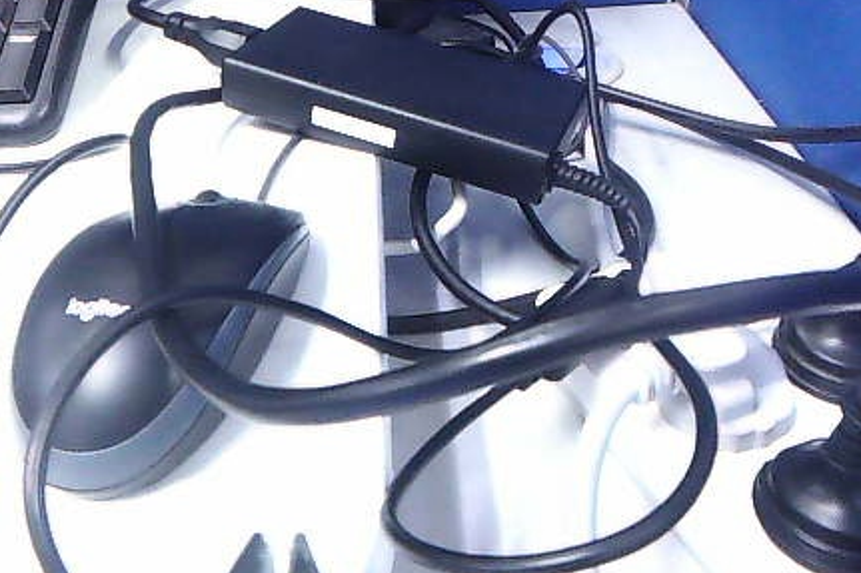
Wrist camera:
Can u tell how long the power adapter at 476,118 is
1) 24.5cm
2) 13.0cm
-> 2
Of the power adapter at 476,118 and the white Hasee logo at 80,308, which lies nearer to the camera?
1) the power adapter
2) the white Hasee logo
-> 2
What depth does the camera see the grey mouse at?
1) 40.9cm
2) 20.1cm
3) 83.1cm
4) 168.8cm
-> 2
